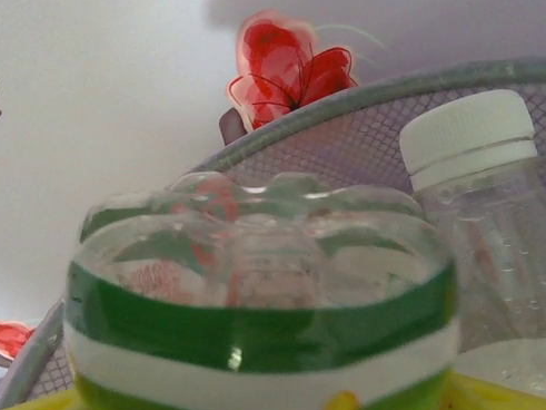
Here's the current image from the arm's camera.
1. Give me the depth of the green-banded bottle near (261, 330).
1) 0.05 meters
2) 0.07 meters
2
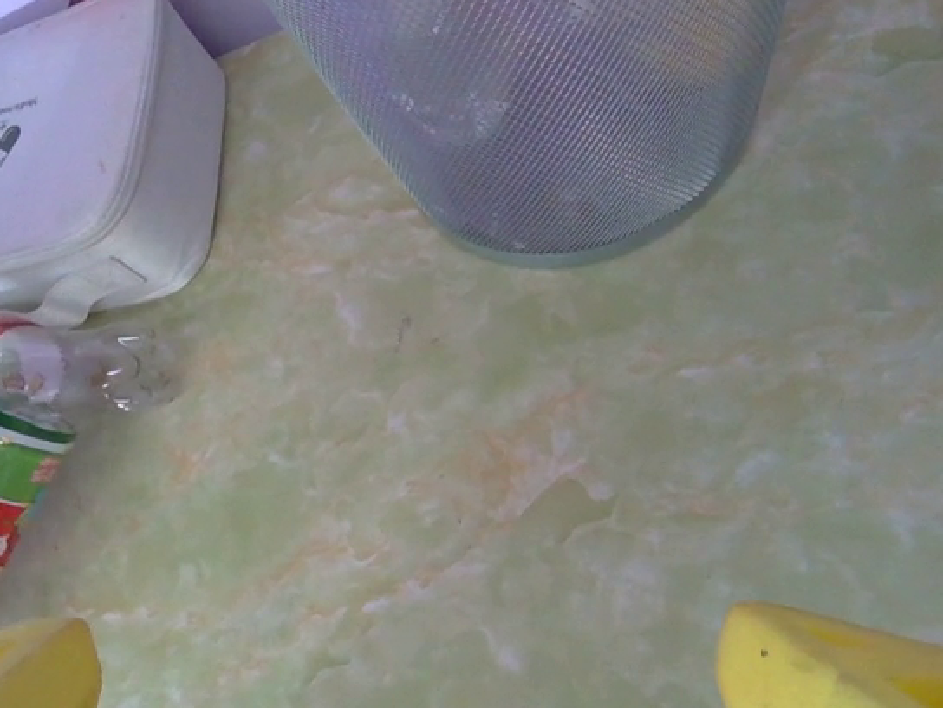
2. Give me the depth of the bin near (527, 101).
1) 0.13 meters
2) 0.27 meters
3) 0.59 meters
2
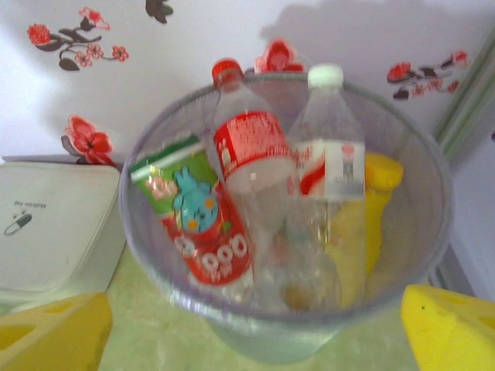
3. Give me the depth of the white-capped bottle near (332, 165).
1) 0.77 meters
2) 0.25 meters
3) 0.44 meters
2
